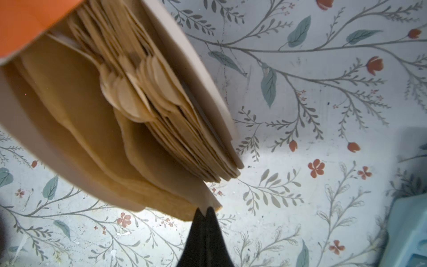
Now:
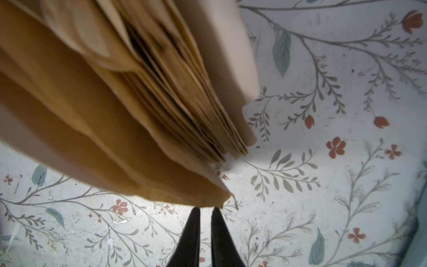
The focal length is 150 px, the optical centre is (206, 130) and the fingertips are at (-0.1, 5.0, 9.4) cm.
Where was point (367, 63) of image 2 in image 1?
[340, 97]
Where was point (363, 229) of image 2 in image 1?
[342, 241]
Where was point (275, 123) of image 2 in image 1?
[264, 146]
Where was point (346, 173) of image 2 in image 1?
[325, 190]
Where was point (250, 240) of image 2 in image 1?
[243, 251]
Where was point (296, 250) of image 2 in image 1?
[284, 260]
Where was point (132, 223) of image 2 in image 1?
[135, 234]
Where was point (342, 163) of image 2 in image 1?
[322, 182]
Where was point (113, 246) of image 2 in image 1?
[115, 257]
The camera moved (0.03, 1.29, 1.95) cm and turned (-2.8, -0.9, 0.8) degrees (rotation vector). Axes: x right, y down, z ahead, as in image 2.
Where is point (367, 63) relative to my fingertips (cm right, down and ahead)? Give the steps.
Match in image 1: (340, 97)
Lens distortion: small
With the camera's turn undone = (340, 97) rotated by (2.8, 0.9, -0.8) degrees = (345, 87)
Shift in y = 87 - 63 = 24 px
Pixels from centre = 87 - 130 = -43 px
Depth = (focal length · move down - pixels from centre · move ahead) / shift = (150 · 1.29 - (-43) · 1.95) / 24 = (193.5 - (-83.85)) / 24 = 277.35 / 24 = 11.6 cm
Right of the camera ≈ 12.6 cm
Down from the camera ≈ -4.9 cm
From the fingertips = (right, down, depth) - fingertips = (12.6, -4.9, 11.6) - (-0.1, 5.0, 9.4) = (12.7, -9.9, 2.2) cm
Would closing now pinch that exact spot? no
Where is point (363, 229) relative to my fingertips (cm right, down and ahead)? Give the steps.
Match in image 1: (342, 241)
Lens distortion: small
With the camera's turn undone = (342, 241) rotated by (2.8, 0.9, -0.8) degrees = (343, 230)
Shift in x = 343 - 363 = -20 px
Pixels from centre = 343 - 206 = 137 px
Depth = (focal length · move right - pixels from centre · move ahead) / shift = (150 · 0.03 - 137 · 1.95) / (-20) = (4.5 - 267.15) / (-20) = -262.65 / (-20) = 13.1 cm
Right of the camera ≈ 13.8 cm
Down from the camera ≈ 8.1 cm
From the fingertips = (right, down, depth) - fingertips = (13.8, 8.1, 13.1) - (-0.1, 5.0, 9.4) = (13.9, 3.1, 3.7) cm
Would closing now pinch that exact spot? no
